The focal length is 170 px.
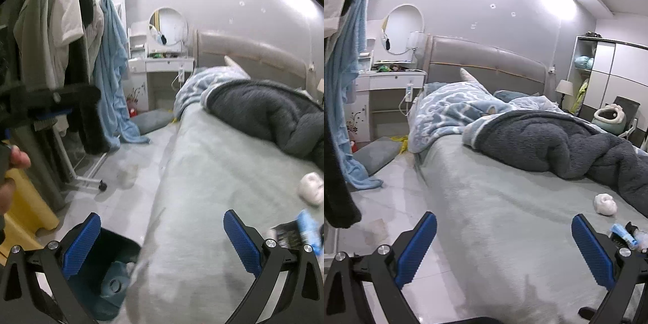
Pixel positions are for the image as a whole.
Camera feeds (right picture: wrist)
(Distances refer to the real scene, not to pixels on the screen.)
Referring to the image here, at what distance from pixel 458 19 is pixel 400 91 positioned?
0.959 meters

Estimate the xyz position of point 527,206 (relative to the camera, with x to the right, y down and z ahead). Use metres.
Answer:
(0.086, 0.093, 0.352)

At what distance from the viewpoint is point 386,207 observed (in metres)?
0.816

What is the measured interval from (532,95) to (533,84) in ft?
0.453

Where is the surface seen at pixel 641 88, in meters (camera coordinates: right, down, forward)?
(1.868, -0.938, 1.338)

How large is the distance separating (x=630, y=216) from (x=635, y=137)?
188.6 centimetres

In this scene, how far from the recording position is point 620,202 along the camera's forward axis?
1.331ft

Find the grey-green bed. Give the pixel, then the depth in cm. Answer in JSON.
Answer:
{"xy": [504, 205], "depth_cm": 35.5}

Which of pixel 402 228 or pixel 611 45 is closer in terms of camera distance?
pixel 402 228

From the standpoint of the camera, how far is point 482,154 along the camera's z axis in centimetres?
54.7

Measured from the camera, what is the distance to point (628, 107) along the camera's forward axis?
1488 mm

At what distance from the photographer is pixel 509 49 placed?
1736 mm

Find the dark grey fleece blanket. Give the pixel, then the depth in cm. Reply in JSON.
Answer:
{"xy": [575, 151], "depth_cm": 49.6}

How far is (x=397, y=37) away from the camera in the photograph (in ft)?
3.862

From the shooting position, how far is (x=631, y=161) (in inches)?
15.30

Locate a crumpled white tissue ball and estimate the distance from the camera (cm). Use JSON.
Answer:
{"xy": [605, 203], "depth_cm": 32.9}

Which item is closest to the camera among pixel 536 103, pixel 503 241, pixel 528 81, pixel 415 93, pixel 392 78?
pixel 503 241

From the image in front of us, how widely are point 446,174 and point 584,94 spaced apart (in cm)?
253.0

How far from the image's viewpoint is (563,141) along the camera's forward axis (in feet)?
1.517

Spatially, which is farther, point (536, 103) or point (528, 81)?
point (528, 81)
